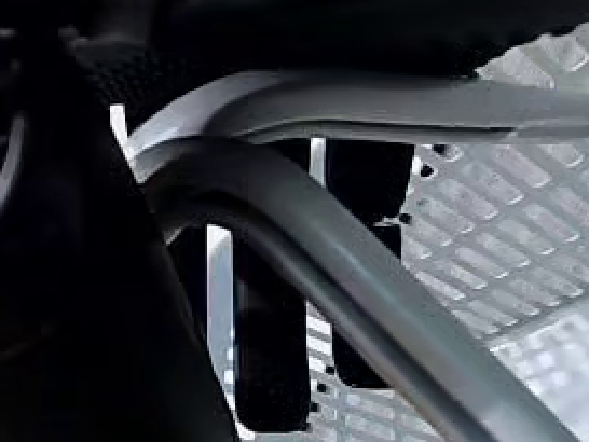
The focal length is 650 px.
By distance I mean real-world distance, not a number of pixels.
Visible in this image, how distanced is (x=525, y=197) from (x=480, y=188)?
0.02m

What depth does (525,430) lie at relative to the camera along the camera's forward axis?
0.09m

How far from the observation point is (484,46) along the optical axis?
2.92 inches

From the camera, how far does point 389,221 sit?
0.15m

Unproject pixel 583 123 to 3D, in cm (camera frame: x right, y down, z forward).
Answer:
(6.2, -2.0, 15.4)

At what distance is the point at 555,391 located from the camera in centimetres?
35.7

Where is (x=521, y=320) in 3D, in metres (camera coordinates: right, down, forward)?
(0.129, 0.058, 0.387)

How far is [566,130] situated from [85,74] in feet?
0.39

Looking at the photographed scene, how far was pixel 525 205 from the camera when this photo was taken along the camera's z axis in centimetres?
33.7

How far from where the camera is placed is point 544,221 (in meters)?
0.34

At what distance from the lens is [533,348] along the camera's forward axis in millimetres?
383

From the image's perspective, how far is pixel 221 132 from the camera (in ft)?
0.28

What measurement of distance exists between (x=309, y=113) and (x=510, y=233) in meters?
0.28

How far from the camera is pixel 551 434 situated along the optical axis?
87 millimetres

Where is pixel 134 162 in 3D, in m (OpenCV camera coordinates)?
(-0.021, -0.008, 0.085)
